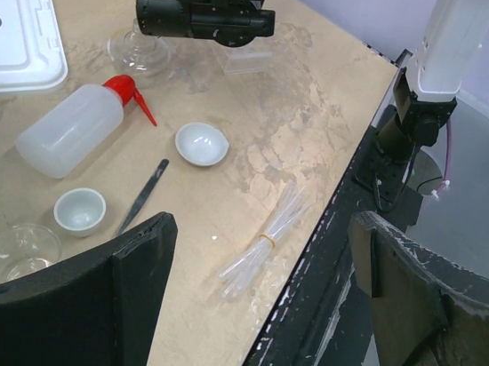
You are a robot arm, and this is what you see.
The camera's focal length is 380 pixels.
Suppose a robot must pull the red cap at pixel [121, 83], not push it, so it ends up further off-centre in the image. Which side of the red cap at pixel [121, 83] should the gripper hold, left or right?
left

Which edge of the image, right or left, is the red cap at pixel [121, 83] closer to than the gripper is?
left

